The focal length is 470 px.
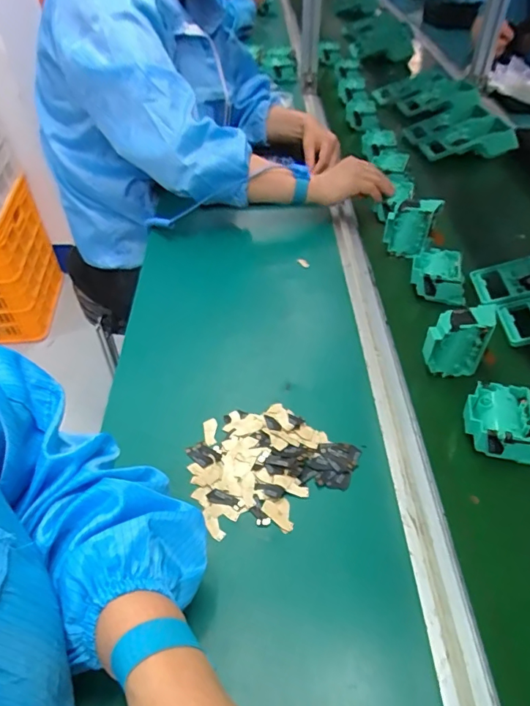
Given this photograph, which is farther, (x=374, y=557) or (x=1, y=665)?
(x=374, y=557)

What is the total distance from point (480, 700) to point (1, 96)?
6.695 feet

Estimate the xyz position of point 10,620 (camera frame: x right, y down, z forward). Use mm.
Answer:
(-129, 137, 216)

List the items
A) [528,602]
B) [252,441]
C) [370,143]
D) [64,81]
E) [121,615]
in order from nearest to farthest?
[121,615]
[528,602]
[252,441]
[64,81]
[370,143]

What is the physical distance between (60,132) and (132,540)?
83.6cm

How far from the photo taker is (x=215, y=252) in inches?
31.64

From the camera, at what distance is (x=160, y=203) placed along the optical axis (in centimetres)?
95.3

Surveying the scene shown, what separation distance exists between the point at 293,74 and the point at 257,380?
3.860 feet

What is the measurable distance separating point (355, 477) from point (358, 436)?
5.1cm

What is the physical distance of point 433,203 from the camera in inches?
29.38

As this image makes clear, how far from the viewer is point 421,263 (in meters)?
0.694

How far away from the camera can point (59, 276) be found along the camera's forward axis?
211.2cm

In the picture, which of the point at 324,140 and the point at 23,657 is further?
the point at 324,140

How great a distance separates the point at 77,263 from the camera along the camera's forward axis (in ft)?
3.575

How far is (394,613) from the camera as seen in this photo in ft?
1.115

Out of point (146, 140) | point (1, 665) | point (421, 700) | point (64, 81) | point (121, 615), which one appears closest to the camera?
point (1, 665)

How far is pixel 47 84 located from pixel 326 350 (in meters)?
0.669

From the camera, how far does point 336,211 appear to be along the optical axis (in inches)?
35.19

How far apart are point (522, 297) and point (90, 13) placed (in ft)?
2.330

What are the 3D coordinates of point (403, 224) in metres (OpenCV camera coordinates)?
(0.212, -0.174, 0.761)

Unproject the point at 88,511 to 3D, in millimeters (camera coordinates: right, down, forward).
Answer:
(-118, 110, 301)

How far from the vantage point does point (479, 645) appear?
321 millimetres
